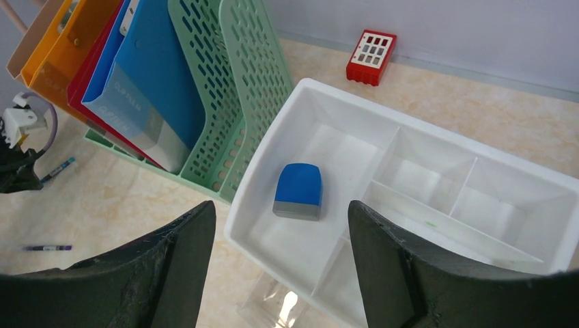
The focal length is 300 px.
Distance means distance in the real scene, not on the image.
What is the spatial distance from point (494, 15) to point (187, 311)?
0.552 meters

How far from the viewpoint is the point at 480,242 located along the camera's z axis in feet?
0.737

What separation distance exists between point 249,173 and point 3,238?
0.701 meters

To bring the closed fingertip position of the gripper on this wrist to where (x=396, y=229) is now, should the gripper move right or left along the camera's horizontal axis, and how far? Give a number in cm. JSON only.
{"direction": "right", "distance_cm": 4.2}

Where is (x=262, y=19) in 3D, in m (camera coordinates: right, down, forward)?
(-0.038, -0.205, 0.411)

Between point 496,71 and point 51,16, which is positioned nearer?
point 51,16

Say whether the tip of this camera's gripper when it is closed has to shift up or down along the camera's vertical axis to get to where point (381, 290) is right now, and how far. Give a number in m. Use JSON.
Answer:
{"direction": "down", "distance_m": 0.021}

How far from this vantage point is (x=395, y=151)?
11.09 inches

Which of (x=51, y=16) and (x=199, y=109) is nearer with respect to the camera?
(x=51, y=16)

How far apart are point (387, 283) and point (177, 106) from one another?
0.402 metres

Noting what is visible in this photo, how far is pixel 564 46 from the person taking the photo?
43.2cm

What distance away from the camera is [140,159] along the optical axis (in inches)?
20.07

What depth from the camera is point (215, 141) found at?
21.26 inches

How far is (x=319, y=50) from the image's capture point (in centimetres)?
62.2

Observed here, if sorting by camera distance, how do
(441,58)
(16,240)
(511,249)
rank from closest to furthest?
1. (511,249)
2. (441,58)
3. (16,240)

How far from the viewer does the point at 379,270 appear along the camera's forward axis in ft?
0.332

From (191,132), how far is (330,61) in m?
0.316

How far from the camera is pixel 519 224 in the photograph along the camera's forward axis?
0.243 metres

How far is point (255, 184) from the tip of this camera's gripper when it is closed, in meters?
0.127

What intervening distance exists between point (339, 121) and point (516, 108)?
382 mm

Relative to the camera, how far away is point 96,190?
24.33 inches

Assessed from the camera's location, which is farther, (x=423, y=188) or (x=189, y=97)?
(x=189, y=97)

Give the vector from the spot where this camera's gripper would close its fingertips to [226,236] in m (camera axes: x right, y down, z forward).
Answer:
(-0.055, 0.046, 0.127)

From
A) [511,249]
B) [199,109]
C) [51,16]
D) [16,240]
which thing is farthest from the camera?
[16,240]

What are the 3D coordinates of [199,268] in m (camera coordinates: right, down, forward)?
(-0.036, 0.041, 0.118)

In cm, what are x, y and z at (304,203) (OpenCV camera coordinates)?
(1.4, 3.5, 27.5)

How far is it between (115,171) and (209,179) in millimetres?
233
